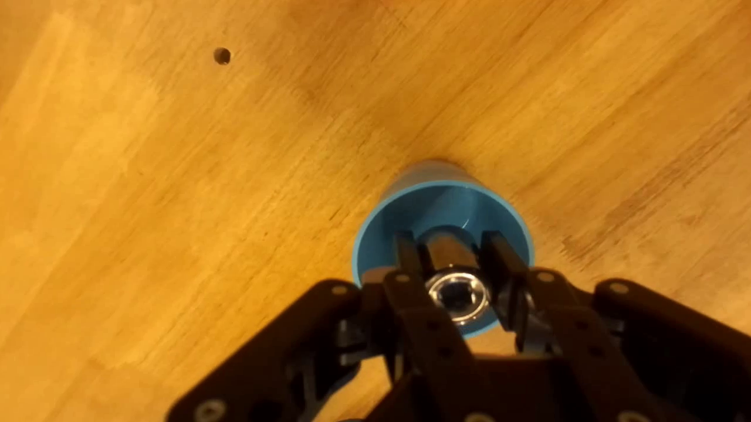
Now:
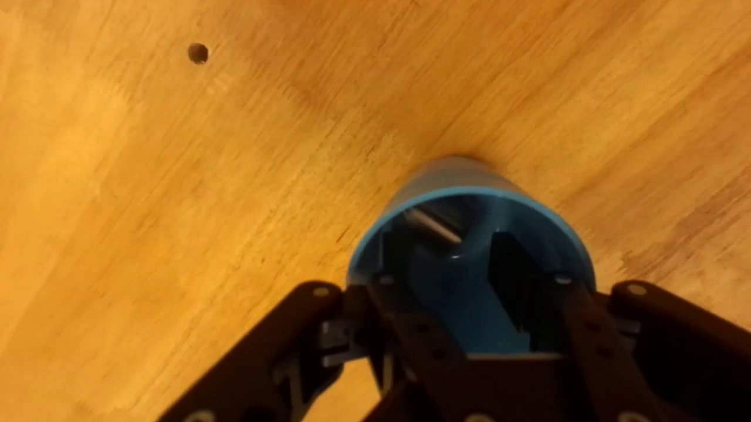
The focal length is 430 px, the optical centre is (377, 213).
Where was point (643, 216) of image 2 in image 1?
[580, 207]
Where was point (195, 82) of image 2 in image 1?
[217, 79]
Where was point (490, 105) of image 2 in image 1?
[460, 111]
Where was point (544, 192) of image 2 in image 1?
[501, 184]
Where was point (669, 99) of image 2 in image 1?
[600, 113]
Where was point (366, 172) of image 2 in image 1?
[357, 161]
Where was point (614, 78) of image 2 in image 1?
[558, 94]
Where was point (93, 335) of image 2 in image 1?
[110, 296]
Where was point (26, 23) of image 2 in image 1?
[77, 23]
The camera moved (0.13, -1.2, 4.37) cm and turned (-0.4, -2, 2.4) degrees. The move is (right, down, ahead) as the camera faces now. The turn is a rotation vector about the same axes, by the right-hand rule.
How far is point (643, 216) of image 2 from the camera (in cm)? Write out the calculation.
Same point in image 1: (580, 207)
Lens distortion: small
Without the rotation = (580, 207) rotated by (0.4, 2, -2.4) degrees = (598, 195)
Shift in x = 598 − 643 = -45 px
Pixels from centre = 598 − 377 = 221 px
Depth = (focal length × move right − pixels from centre × move ahead) / shift = (430 × 0.13 − 221 × 4.37) / (-45) = (55.9 − 965.77) / (-45) = -909.87 / (-45) = 20.2 cm
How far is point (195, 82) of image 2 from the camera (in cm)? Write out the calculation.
Same point in image 1: (217, 79)
Lens distortion: small
Without the rotation = (217, 79) rotated by (0.4, 2, -2.4) degrees = (228, 84)
Shift in x = 228 − 195 = 33 px
Pixels from centre = 228 − 377 = -149 px
Depth = (focal length × move right − pixels from centre × move ahead) / shift = (430 × 0.13 − (-149) × 4.37) / 33 = (55.9 − (-651.13)) / 33 = 707.03 / 33 = 21.4 cm
